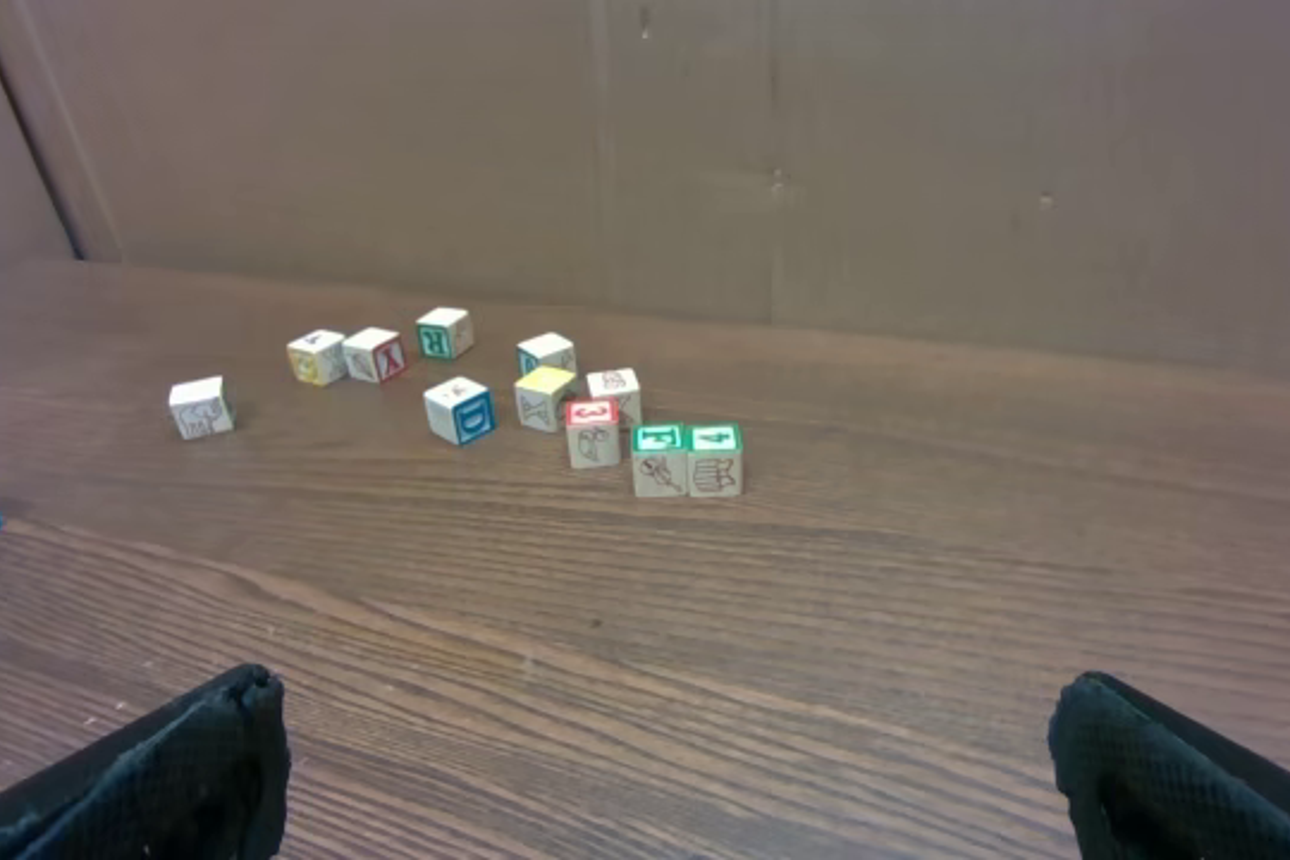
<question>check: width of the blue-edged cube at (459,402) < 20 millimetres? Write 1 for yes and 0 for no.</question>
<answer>0</answer>
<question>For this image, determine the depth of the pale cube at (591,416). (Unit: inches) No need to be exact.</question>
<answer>It's roughly 18 inches from the lens.</answer>
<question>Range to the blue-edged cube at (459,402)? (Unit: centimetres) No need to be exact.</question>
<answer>It's about 48 centimetres away.</answer>
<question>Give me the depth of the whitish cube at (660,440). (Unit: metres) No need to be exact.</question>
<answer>Estimated at 0.43 metres.</answer>
